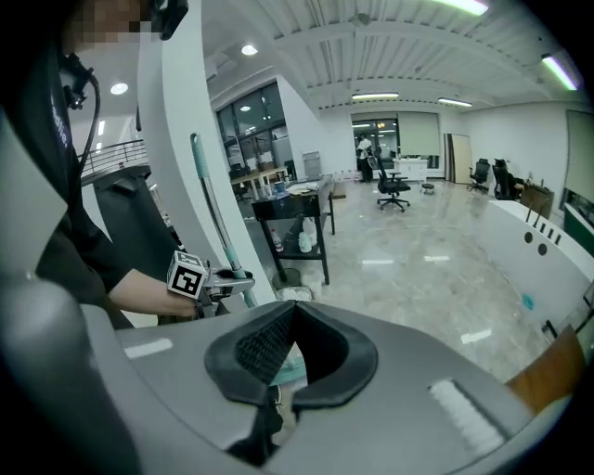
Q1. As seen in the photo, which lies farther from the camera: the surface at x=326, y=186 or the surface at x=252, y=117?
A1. the surface at x=252, y=117

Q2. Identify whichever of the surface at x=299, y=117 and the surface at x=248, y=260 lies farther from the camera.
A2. the surface at x=299, y=117

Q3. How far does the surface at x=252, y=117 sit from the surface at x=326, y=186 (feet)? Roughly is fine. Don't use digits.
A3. twenty-one feet

